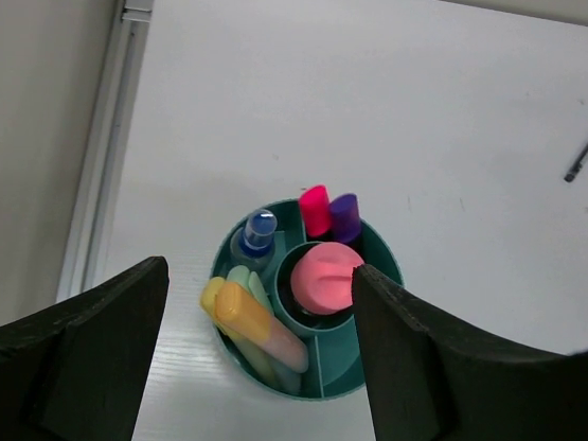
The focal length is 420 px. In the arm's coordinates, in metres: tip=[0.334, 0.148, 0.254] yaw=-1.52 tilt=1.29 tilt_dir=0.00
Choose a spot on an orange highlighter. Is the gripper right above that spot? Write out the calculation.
Orange highlighter: pixel (239, 313)
Where the gripper would land: (239, 313)
Error right in the picture ≈ 0.000 m
Error up in the picture ≈ 0.000 m
Picture right, in the arm's axes = (cos(yaw), sin(yaw)) = (cos(-1.52), sin(-1.52)) = (0.051, -0.999)
Picture up, in the arm's axes = (-sin(yaw), cos(yaw)) = (0.999, 0.051)
Move = error right × picture right + error up × picture up = 0.000 × (0.051, -0.999) + 0.000 × (0.999, 0.051) = (0.000, 0.000) m
Target = tip + move = (0.334, 0.148) + (0.000, 0.000) = (0.334, 0.148) m
Distance to move = √(0.000² + 0.000²) = 0.000 m
Lined up (within 0.02 m)? 0.000 < 0.02, so yes
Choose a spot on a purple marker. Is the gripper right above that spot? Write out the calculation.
Purple marker: pixel (345, 221)
Where the gripper would land: (239, 313)
Error right in the picture ≈ 0.080 m
Error up in the picture ≈ 0.082 m
Picture right, in the arm's axes = (cos(yaw), sin(yaw)) = (cos(-1.52), sin(-1.52)) = (0.051, -0.999)
Picture up, in the arm's axes = (-sin(yaw), cos(yaw)) = (0.999, 0.051)
Move = error right × picture right + error up × picture up = 0.080 × (0.051, -0.999) + 0.082 × (0.999, 0.051) = (0.086, -0.076) m
Target = tip + move = (0.334, 0.148) + (0.086, -0.076) = (0.420, 0.072) m
Distance to move = √(0.086² + (-0.076)²) = 0.115 m
Lined up (within 0.02 m)? 0.115 ≥ 0.02, so no
